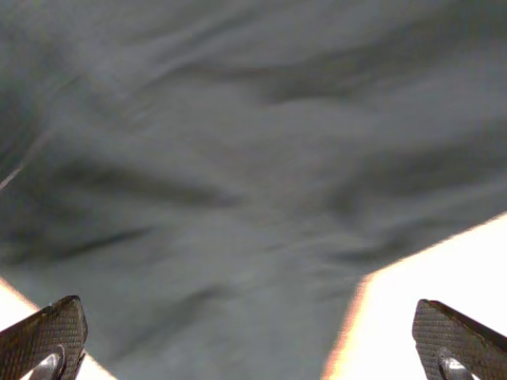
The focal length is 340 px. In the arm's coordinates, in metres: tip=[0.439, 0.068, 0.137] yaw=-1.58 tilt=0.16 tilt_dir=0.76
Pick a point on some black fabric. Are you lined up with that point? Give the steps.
Black fabric: at (198, 154)
Going straight down, the gripper lands at: (281, 175)
Offset right in the image ≈ -0.057 m
Offset up in the image ≈ 0.012 m
Image right, in the arm's axes = (cos(yaw), sin(yaw)) = (cos(-1.58), sin(-1.58)) = (-0.009, -1.000)
Image up, in the arm's axes = (-sin(yaw), cos(yaw)) = (1.000, -0.009)
Move = offset right × image right + offset up × image up = -0.057 × (-0.009, -1.000) + 0.012 × (1.000, -0.009) = (0.013, 0.057) m
Target = tip + move = (0.439, 0.068) + (0.013, 0.057) = (0.452, 0.125) m
Length of the move = √(0.013² + 0.057²) = 0.058 m
Lined up (within 0.02 m)? 0.058 ≥ 0.02, so no
